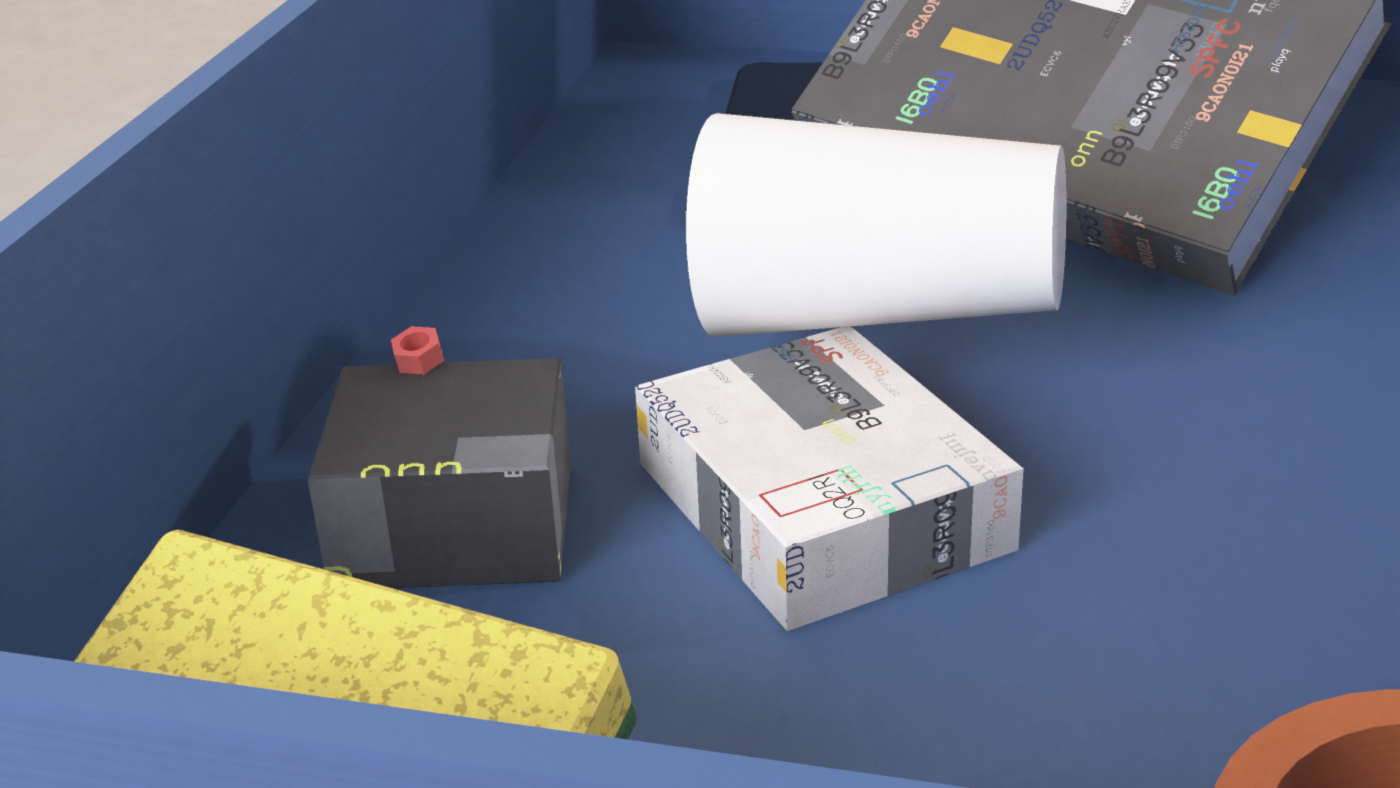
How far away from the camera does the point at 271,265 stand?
533 millimetres

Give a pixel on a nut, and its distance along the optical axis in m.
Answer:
(417, 350), 0.507 m

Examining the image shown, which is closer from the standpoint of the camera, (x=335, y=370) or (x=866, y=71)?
(x=335, y=370)

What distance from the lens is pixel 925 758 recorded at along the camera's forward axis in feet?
1.387

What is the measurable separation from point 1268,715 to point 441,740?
0.243 meters

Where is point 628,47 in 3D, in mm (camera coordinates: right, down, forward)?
(-33, -160, 833)

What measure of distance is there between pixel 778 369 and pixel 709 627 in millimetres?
90

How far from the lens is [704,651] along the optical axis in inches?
18.08

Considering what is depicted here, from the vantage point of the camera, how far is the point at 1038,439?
537 mm

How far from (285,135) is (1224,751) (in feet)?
1.027

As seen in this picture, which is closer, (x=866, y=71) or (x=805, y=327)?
(x=805, y=327)

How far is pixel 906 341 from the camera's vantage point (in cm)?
59.0

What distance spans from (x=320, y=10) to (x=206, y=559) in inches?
8.74

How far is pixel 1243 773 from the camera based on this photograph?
0.347 m

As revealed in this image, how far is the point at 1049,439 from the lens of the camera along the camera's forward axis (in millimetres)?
537

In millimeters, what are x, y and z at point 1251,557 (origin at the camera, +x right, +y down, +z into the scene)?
(147, 44, 484)

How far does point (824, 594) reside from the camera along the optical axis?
464 mm

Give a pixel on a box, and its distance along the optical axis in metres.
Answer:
[444,474], 0.468 metres

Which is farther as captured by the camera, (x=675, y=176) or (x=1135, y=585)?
(x=675, y=176)
